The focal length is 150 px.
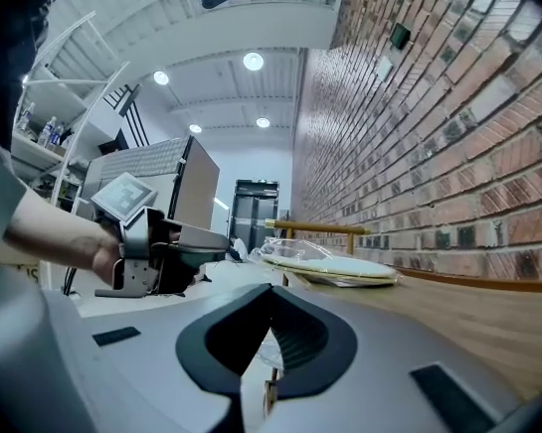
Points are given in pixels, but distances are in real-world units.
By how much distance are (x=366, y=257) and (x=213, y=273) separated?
8.591 ft

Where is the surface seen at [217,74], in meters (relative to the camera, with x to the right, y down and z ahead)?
(-1.858, -4.857, 3.796)

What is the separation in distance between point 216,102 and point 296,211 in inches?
216.59

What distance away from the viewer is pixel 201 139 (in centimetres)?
678.5

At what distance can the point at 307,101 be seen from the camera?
237.1 centimetres

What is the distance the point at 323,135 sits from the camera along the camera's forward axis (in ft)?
4.540

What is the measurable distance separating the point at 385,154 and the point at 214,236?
0.650 metres

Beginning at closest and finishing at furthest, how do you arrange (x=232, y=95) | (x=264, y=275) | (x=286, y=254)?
(x=286, y=254)
(x=264, y=275)
(x=232, y=95)

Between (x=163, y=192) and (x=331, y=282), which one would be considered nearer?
(x=331, y=282)

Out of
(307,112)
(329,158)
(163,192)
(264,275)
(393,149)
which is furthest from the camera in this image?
(264,275)

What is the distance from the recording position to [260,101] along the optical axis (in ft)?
16.090

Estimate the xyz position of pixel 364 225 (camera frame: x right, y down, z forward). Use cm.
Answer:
(43.2, 4.6, 63.0)

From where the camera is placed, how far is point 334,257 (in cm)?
27.7

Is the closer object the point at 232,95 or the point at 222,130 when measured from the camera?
the point at 232,95

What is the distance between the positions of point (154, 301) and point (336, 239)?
1669 mm

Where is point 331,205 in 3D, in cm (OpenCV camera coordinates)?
(47.4, -8.8, 112.2)

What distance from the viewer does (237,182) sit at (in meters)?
6.389

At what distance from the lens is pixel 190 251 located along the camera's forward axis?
0.186m

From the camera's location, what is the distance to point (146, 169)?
5.032 feet

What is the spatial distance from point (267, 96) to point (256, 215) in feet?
15.768

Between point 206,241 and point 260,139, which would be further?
point 260,139

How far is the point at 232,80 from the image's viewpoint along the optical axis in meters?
4.100

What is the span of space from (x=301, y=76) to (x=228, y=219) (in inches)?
221.07
